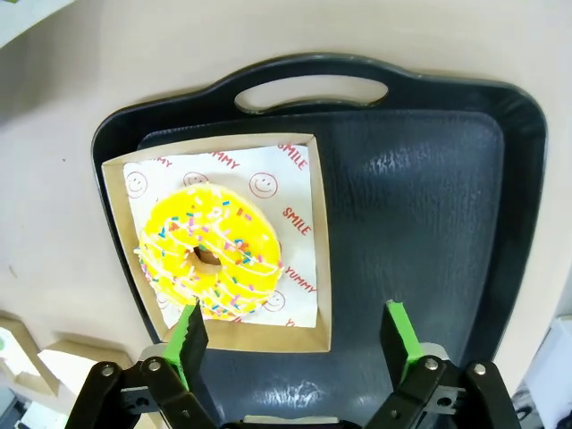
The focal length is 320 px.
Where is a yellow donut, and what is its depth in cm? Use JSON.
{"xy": [201, 225], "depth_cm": 17.7}
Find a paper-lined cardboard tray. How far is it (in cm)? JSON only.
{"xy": [297, 149], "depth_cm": 17.9}
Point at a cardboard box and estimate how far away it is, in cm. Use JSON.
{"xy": [245, 337], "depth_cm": 22.6}
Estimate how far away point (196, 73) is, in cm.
18.4
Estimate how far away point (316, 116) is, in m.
0.18
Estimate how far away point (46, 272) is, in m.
0.28
